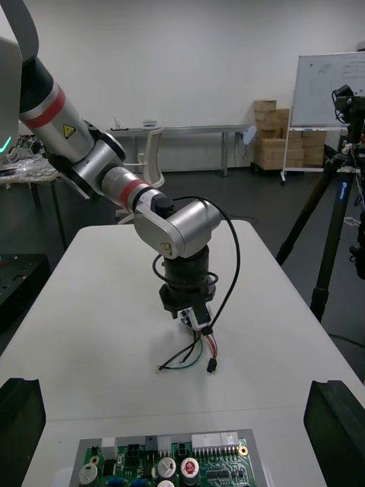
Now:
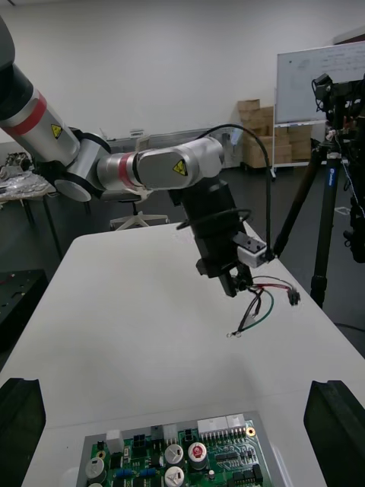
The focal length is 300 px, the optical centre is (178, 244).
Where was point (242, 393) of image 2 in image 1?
[236, 403]
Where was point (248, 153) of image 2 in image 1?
[259, 154]
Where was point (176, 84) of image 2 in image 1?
[194, 78]
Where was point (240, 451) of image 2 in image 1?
[232, 470]
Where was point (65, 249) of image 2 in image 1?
[69, 239]
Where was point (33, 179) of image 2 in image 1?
[42, 163]
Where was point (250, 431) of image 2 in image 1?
[243, 450]
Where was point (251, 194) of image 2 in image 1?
[259, 196]
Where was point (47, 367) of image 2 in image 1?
[45, 359]
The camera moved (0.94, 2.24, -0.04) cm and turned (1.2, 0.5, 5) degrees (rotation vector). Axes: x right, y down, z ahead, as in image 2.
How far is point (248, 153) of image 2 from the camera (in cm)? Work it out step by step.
In image 1: (259, 154)
Lens distortion: small
Corrected for the turn = (259, 154) rotated by (-1.2, -0.5, -5) degrees = (248, 154)
Disparity in y = 154 − 153 = 1 px, too small to triangulate
Depth by eye ≈ 467.8 cm
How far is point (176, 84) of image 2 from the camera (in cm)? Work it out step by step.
In image 1: (194, 78)
Lens distortion: small
Corrected for the turn = (194, 78) rotated by (-1.2, -0.5, -5) degrees = (177, 86)
Disparity in y = 86 − 84 = 2 px, too small to triangulate
Depth by eye ≈ 455.4 cm
